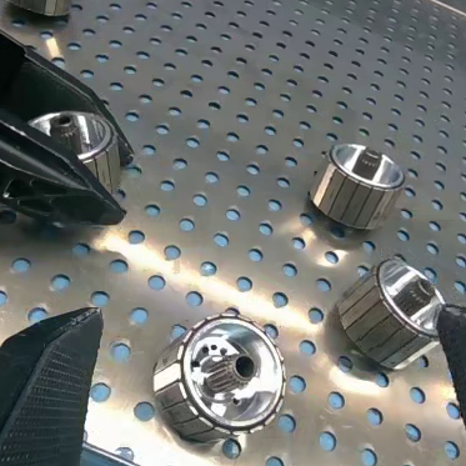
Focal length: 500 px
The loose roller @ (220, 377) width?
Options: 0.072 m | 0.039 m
0.039 m
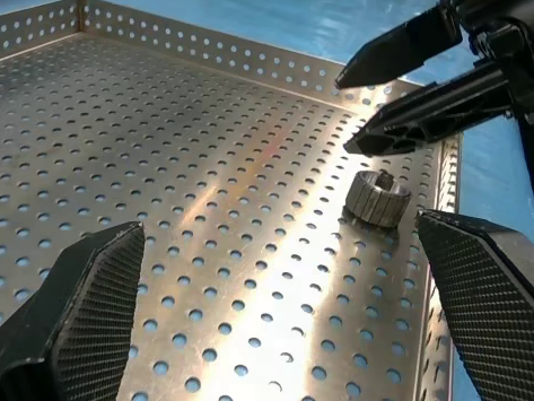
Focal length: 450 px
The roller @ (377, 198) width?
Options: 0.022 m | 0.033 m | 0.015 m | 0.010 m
0.033 m
